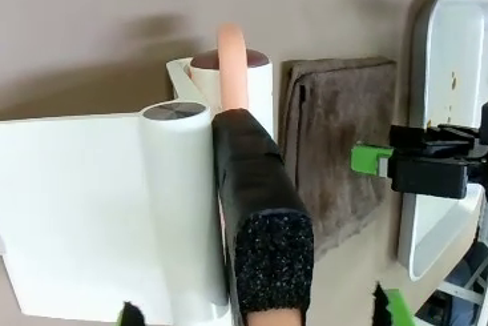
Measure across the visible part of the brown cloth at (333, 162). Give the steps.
Actual size ≈ 16.6 cm
Edge pixels: (328, 248), (341, 60)
Size in pixels = sqrt((341 - 328)^2 + (248 - 60)^2) = 188 px
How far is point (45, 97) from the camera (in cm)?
20.7
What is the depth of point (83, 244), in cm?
20.0
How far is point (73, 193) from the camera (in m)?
0.190
